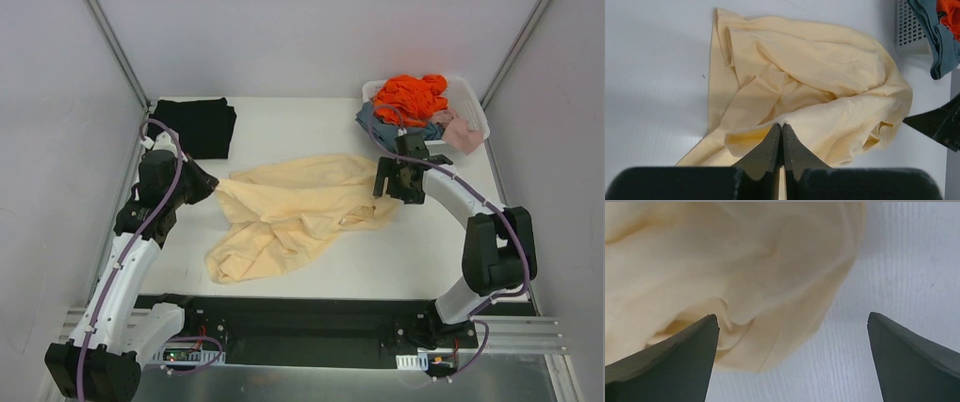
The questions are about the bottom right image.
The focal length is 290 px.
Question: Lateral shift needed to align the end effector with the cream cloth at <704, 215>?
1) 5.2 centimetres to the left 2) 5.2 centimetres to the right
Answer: 1

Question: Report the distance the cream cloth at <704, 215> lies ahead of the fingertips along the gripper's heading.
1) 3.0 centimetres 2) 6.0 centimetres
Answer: 2

